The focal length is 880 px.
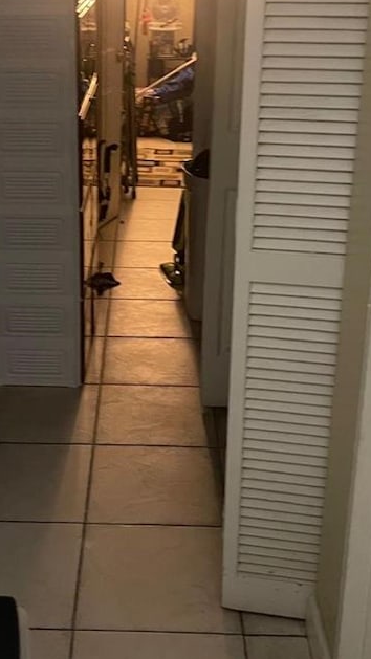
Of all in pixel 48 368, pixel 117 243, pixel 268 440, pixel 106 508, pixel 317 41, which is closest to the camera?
pixel 317 41

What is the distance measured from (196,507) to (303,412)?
745 millimetres

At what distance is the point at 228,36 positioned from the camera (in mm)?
2655

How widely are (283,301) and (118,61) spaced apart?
323 cm

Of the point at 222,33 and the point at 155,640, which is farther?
the point at 222,33

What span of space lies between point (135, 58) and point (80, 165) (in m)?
4.23

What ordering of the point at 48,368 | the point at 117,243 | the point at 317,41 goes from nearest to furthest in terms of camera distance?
the point at 317,41, the point at 48,368, the point at 117,243

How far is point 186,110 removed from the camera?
659cm

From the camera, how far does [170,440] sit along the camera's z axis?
2.94m

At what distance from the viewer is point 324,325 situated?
189cm

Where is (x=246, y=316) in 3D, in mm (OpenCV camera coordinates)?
(131, -29, 1911)

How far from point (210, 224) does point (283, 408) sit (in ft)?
3.44

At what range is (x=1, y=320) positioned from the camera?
123 inches

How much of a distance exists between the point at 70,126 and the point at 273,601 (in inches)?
61.7

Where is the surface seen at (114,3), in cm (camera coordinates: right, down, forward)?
(-37, -170, 446)

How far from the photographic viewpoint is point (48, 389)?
3.23 m

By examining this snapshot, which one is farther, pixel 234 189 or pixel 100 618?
pixel 234 189

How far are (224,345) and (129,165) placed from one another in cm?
272

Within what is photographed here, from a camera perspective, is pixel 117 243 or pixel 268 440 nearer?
pixel 268 440

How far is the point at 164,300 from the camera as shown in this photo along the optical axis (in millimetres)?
4032

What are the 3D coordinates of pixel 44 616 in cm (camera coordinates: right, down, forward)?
(-34, 68, 219)

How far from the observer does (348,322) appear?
5.93 ft

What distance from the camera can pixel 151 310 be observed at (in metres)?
3.91
